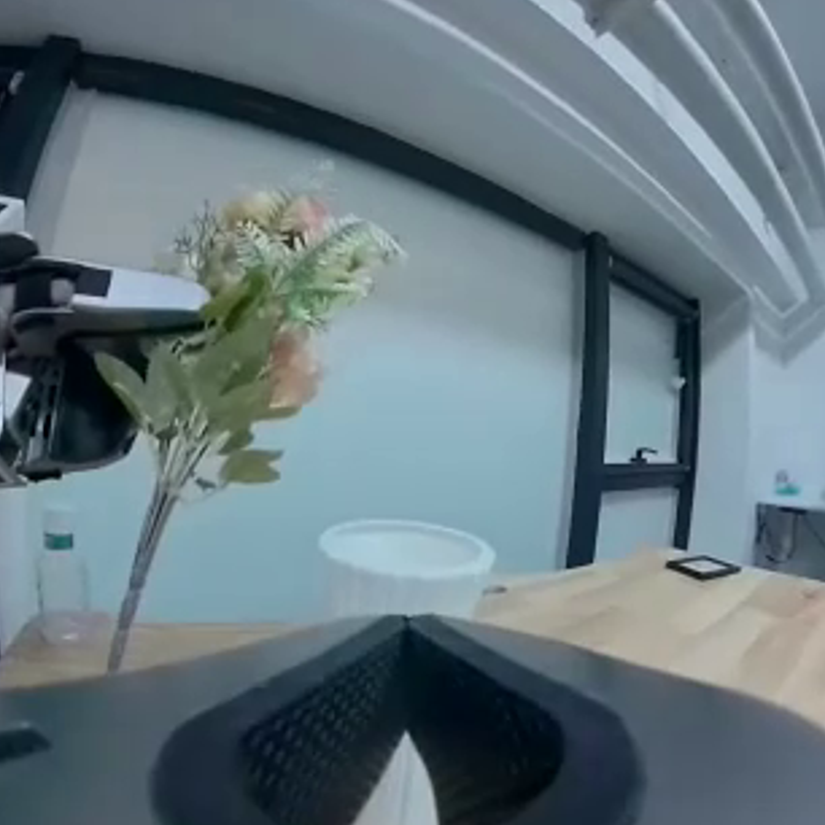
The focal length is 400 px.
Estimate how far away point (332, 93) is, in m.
0.80
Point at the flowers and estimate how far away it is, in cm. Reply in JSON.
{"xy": [257, 292], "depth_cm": 20.9}
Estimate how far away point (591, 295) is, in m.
1.34
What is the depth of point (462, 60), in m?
0.72
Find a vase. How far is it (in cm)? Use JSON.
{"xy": [413, 545], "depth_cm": 18.7}
